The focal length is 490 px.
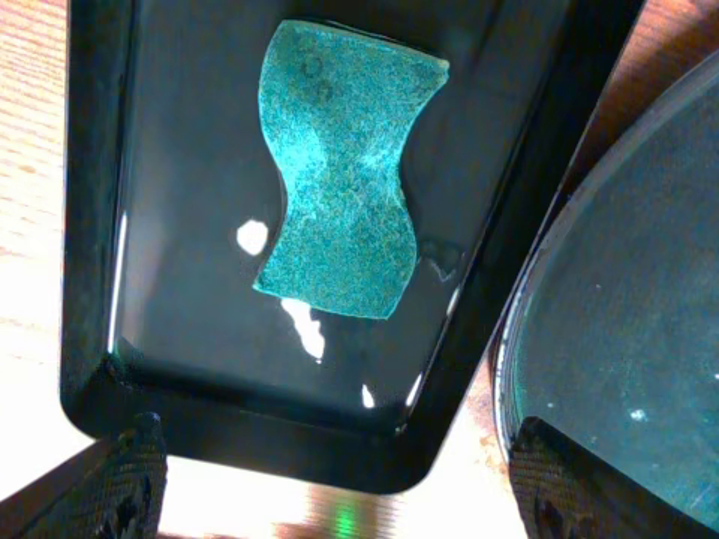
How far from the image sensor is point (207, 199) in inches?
8.92

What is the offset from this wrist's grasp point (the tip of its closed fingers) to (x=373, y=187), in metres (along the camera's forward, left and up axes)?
(0.108, -0.011, 0.068)

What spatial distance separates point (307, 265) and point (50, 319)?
0.492 feet

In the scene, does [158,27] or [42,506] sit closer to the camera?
[42,506]

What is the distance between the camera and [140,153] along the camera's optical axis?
8.51 inches

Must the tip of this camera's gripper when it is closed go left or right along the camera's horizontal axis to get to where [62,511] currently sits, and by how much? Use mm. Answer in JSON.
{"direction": "left", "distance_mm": 33}

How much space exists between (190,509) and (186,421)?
98mm

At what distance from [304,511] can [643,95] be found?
303 millimetres

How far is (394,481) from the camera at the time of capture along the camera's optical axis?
0.850 ft

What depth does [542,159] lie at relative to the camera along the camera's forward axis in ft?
0.689

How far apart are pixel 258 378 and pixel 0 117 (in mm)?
177

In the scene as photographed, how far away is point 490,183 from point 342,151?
76 mm

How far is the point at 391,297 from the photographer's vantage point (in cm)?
22.5

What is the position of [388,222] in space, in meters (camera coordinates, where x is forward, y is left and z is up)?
(0.211, -0.012, 0.020)

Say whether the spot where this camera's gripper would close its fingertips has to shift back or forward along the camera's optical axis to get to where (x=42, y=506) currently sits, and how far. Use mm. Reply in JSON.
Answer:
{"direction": "back", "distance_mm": 37}

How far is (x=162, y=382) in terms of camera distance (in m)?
0.267

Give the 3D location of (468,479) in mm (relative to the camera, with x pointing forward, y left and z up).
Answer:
(311, -69, -134)

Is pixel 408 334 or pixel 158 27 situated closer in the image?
pixel 158 27

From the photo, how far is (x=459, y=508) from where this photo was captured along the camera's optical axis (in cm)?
32.1

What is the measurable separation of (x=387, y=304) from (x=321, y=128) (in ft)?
0.280

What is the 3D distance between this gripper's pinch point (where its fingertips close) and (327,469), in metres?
0.181

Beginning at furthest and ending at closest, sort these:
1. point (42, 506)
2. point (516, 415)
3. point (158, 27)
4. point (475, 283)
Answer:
point (516, 415)
point (475, 283)
point (158, 27)
point (42, 506)

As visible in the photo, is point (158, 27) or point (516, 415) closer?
point (158, 27)

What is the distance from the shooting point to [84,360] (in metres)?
0.235

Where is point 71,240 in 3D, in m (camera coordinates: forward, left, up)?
(0.196, 0.120, 0.012)

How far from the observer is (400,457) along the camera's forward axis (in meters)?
0.270

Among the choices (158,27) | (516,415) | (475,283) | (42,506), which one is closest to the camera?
(42,506)
